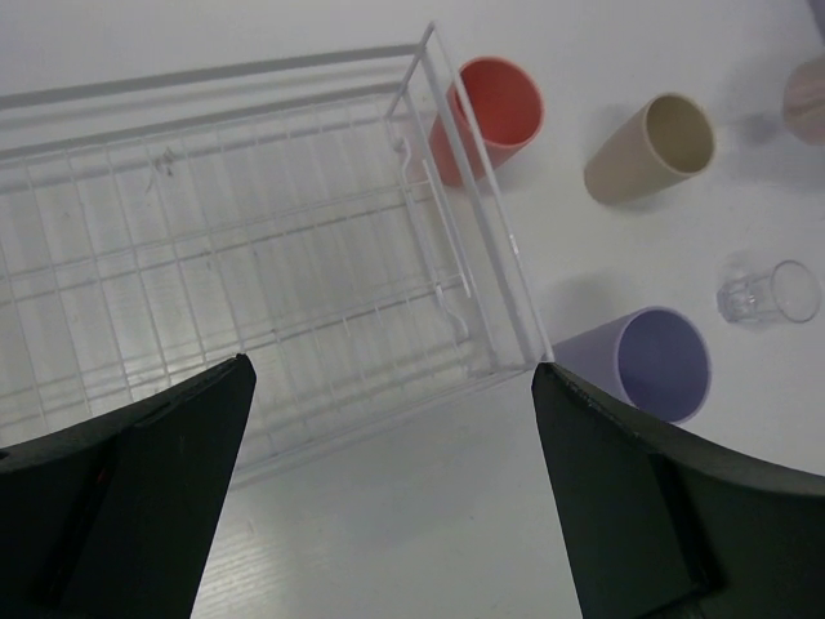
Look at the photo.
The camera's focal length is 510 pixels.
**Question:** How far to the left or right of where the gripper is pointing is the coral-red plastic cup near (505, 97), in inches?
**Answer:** Right by 3.2 inches.

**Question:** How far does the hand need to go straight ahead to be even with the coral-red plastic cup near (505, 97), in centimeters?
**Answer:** 33.2 centimeters.

